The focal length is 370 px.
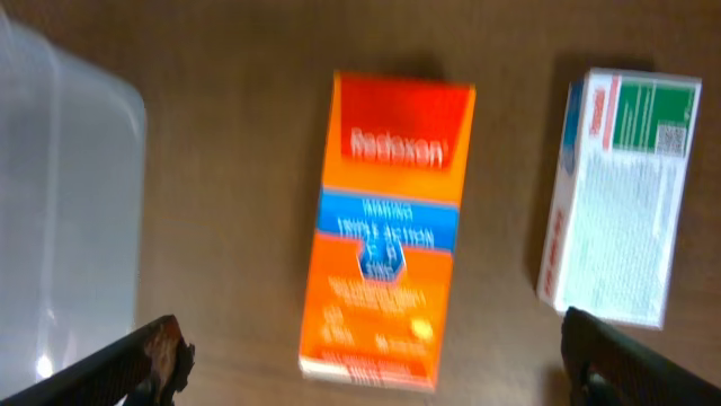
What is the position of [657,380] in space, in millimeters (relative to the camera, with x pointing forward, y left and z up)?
(61, -50, -30)

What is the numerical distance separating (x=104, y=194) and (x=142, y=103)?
0.218ft

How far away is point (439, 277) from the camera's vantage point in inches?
6.89

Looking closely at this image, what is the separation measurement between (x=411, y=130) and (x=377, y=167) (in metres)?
0.02

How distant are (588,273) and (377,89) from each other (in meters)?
0.14

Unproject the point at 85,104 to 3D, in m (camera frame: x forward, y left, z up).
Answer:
(0.197, 0.148, 0.053)

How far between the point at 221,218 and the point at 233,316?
6.2 centimetres

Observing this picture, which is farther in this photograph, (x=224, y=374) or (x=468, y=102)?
(x=224, y=374)

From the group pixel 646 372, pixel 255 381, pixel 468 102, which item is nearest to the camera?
pixel 646 372

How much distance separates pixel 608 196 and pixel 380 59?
0.14 m

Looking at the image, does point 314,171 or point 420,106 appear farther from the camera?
point 314,171

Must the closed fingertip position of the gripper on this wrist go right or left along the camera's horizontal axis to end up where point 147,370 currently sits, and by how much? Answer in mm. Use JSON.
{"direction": "left", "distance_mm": 45}

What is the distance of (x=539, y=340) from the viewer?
20.9cm

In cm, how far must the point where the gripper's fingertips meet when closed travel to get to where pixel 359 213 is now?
8.8

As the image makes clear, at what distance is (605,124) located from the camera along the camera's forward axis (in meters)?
0.18

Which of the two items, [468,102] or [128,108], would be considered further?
[128,108]

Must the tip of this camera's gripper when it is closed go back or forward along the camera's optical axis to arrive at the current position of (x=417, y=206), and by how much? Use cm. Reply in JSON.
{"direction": "forward", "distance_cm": 8.1}

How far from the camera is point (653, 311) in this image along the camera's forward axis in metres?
0.18

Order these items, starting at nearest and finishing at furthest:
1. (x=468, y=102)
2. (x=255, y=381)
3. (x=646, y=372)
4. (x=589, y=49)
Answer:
(x=646, y=372) < (x=468, y=102) < (x=589, y=49) < (x=255, y=381)

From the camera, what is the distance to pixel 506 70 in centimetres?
21.2

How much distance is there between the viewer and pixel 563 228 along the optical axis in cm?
19.0

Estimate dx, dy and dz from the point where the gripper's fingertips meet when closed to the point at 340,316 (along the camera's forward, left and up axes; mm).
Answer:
(85, 8, -22)

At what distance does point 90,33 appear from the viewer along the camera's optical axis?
0.784ft

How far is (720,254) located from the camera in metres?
0.20

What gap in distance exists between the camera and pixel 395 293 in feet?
0.58

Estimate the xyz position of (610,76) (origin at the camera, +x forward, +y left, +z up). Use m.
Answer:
(0.181, -0.127, 0.063)

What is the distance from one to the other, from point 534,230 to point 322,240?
12.2 centimetres
